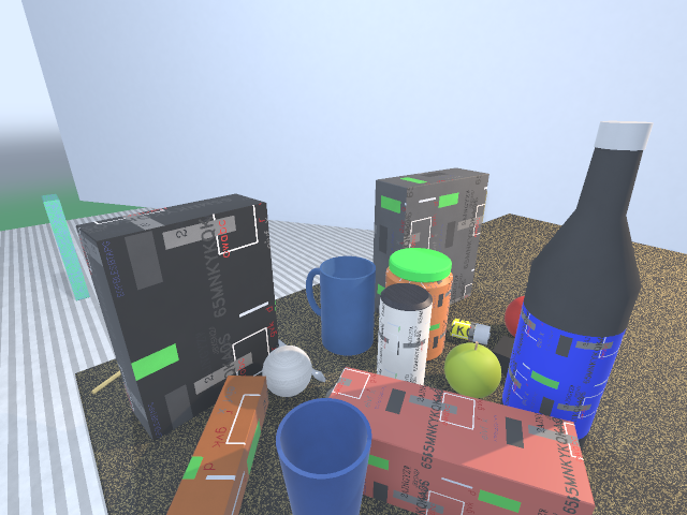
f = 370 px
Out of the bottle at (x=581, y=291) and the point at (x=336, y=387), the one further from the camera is the point at (x=336, y=387).
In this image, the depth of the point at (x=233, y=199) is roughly 15.9 inches.
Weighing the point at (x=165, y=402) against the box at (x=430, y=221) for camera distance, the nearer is the point at (x=165, y=402).
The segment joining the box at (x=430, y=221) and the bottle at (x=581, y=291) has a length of 10.3 inches.
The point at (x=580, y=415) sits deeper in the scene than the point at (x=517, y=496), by 2.0 inches.
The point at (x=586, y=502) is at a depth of 9.6 inches.
